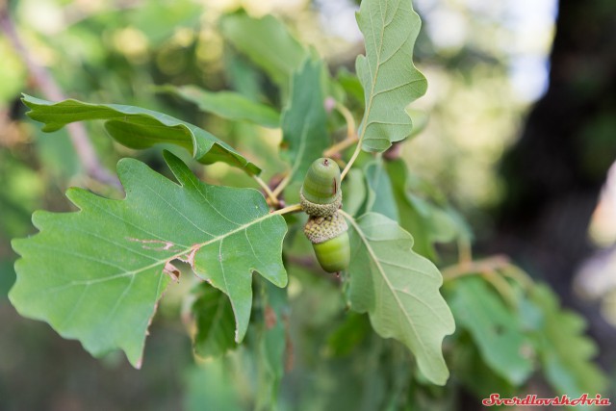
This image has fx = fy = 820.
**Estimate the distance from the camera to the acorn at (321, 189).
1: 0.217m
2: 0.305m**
2: 0.305m

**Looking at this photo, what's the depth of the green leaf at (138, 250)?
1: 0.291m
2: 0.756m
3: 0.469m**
1: 0.291m

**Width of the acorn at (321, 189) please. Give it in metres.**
0.015m.

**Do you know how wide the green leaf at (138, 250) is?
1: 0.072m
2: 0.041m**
1: 0.072m

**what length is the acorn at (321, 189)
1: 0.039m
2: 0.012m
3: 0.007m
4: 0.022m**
4: 0.022m

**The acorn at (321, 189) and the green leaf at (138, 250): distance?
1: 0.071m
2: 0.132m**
1: 0.071m

